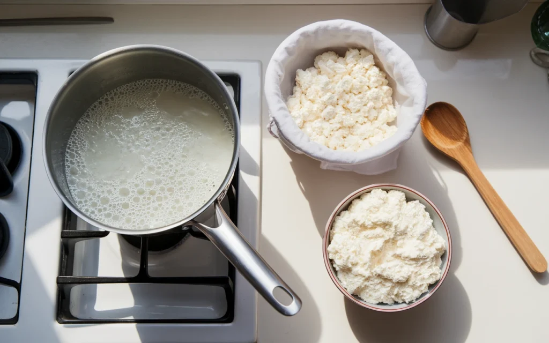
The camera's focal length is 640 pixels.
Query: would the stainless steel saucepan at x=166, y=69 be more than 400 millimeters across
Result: no
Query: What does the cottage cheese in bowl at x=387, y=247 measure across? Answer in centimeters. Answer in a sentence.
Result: The physical width of the cottage cheese in bowl at x=387, y=247 comes out to 13.6 centimeters.
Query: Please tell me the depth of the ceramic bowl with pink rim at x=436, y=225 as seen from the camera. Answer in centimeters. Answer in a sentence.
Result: The camera sees the ceramic bowl with pink rim at x=436, y=225 at a depth of 72.0 centimeters.
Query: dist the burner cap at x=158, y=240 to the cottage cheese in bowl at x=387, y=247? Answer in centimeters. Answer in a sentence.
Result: The segment joining the burner cap at x=158, y=240 and the cottage cheese in bowl at x=387, y=247 has a length of 26.7 centimeters.
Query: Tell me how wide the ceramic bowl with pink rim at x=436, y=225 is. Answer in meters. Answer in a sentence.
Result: Width-wise, the ceramic bowl with pink rim at x=436, y=225 comes in at 0.143 meters.
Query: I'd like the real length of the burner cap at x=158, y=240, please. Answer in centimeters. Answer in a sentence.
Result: Measured end to end, the burner cap at x=158, y=240 is approximately 7.1 centimeters.
